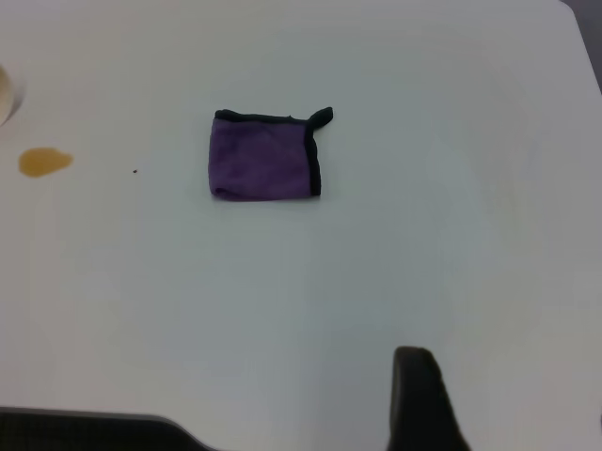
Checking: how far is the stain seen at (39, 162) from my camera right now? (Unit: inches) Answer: I'd estimate 23.3 inches.
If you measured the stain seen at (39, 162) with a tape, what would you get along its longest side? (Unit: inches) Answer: Approximately 2.1 inches.
